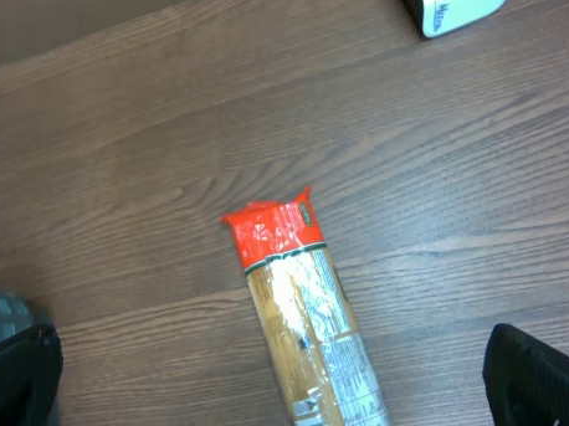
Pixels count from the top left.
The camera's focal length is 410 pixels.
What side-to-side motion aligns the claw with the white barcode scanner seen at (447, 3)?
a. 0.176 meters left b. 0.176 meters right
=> b
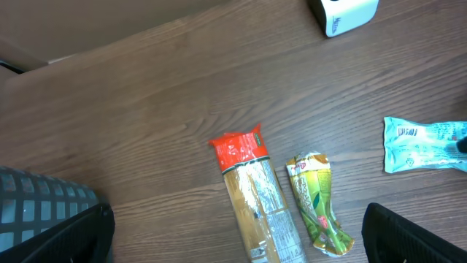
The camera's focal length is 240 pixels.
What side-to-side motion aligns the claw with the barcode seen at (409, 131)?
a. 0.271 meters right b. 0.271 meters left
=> a
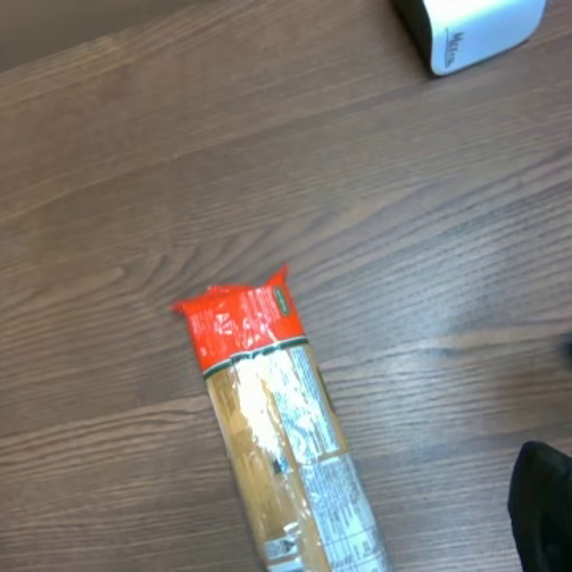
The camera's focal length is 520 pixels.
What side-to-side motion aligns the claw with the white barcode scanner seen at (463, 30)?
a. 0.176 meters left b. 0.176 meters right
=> b
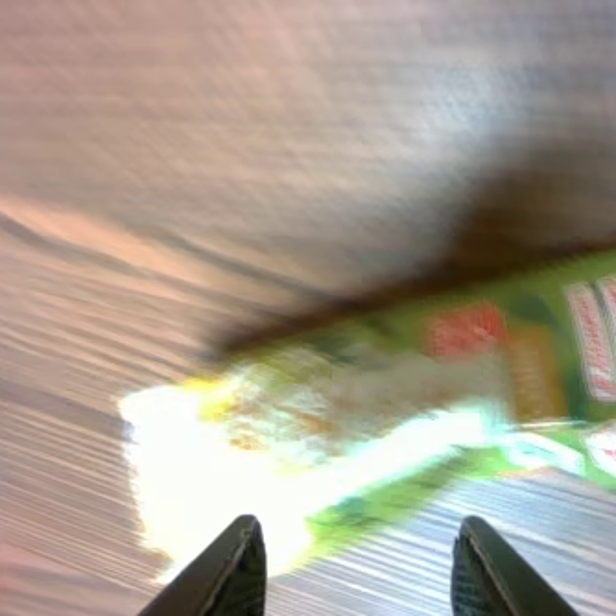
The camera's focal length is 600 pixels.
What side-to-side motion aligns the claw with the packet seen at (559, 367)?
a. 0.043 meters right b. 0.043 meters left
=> a
